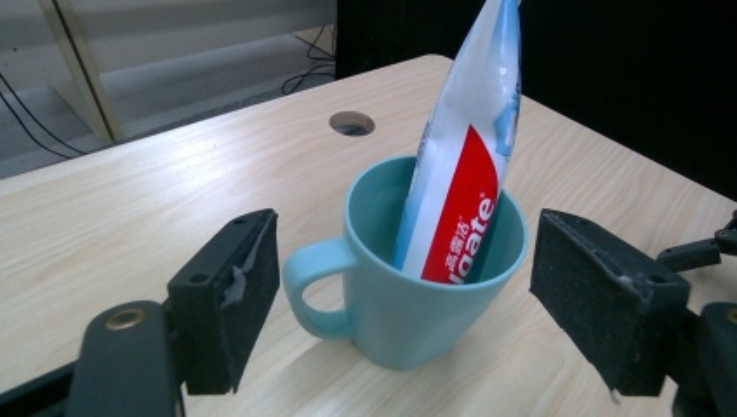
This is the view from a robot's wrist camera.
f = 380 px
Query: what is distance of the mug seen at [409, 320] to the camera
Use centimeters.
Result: 17.0
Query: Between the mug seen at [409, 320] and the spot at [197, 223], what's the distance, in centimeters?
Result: 18.9
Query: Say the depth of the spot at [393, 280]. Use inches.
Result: 6.0
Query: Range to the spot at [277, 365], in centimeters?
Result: 21.5
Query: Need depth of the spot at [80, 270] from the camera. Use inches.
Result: 9.5
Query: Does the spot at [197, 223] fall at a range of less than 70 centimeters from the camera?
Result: yes
